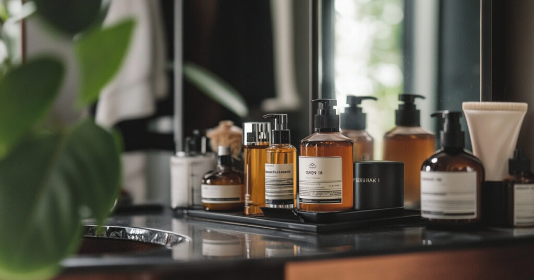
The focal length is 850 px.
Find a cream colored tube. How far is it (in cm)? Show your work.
Location: (494, 133)
Edge pixels: (494, 102), (494, 180)
Size in pixels = 180 - 102 = 78 px
Actual size: about 11.4 cm
Depth = focal length * actual size / size in pixels = 850 * 11.4 / 78 = 124.2 cm
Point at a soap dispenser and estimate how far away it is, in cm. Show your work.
Location: (451, 179)
Edge pixels: (451, 112), (452, 226)
Size in pixels = sqrt((452 - 451)^2 + (226 - 112)^2) = 114 px
Actual size: about 16.2 cm
Depth = focal length * actual size / size in pixels = 850 * 16.2 / 114 = 120.8 cm
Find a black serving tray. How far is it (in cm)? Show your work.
Location: (312, 219)
Edge pixels: (184, 212), (420, 219)
Size in pixels = sqrt((420 - 184)^2 + (219 - 212)^2) = 236 px
Actual size: about 35.6 cm
Depth = focal length * actual size / size in pixels = 850 * 35.6 / 236 = 128.2 cm
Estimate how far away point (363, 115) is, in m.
1.382
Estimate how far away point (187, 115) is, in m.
1.743
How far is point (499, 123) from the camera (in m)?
1.237
